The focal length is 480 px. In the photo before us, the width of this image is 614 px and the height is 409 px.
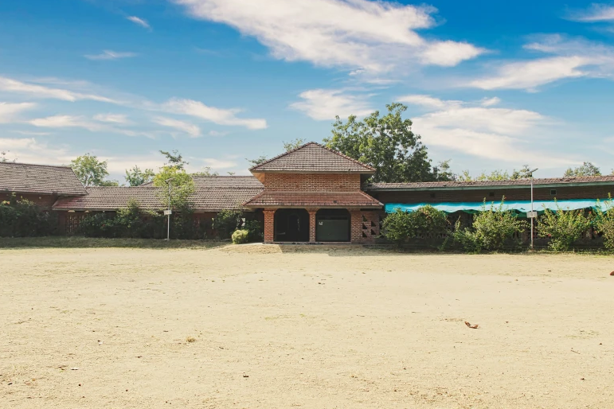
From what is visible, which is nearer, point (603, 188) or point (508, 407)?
point (508, 407)

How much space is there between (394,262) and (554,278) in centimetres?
573

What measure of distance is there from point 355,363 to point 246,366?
117 cm

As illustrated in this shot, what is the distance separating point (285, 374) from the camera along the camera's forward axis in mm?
4817

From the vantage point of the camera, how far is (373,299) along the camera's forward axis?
31.0 feet

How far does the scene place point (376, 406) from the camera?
13.2ft

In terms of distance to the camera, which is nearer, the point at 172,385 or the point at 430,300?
the point at 172,385

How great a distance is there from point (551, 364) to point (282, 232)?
24.6 m

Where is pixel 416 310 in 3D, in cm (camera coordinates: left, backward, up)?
(-189, -828, -183)

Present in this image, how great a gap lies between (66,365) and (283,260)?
44.0 feet

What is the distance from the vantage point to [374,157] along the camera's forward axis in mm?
39388

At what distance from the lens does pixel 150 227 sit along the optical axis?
92.6 ft

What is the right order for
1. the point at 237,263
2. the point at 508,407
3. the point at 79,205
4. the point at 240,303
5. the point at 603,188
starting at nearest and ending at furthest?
the point at 508,407, the point at 240,303, the point at 237,263, the point at 603,188, the point at 79,205

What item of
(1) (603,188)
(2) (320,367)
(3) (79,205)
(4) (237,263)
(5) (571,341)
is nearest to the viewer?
(2) (320,367)

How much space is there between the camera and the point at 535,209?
23.3 meters

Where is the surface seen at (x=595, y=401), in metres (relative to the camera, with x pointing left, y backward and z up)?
(-2.45, -4.09, -1.67)

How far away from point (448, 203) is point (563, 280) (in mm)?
13545

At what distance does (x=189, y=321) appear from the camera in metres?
7.22

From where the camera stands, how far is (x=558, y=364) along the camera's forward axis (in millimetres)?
5136

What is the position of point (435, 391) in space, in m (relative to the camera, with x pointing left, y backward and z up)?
(-1.16, -4.35, -1.69)

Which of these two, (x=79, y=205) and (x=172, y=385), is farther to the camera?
(x=79, y=205)

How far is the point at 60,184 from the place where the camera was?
31584 mm

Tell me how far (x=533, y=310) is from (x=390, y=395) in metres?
5.03
